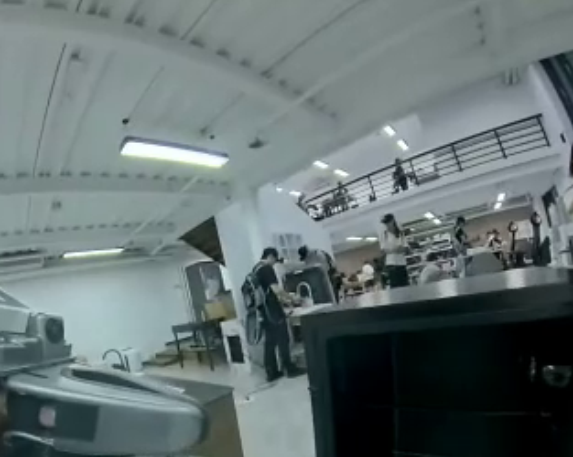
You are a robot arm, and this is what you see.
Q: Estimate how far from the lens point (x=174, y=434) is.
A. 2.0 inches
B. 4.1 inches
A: B.
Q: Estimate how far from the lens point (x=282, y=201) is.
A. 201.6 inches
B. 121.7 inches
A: A.
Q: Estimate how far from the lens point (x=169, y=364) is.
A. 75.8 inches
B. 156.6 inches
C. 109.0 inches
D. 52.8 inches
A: B.
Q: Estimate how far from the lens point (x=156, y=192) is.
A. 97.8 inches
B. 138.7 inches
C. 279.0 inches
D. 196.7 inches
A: B.
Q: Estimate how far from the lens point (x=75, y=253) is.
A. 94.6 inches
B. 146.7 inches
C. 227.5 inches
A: B.
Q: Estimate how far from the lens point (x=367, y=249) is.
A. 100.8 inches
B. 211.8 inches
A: B.
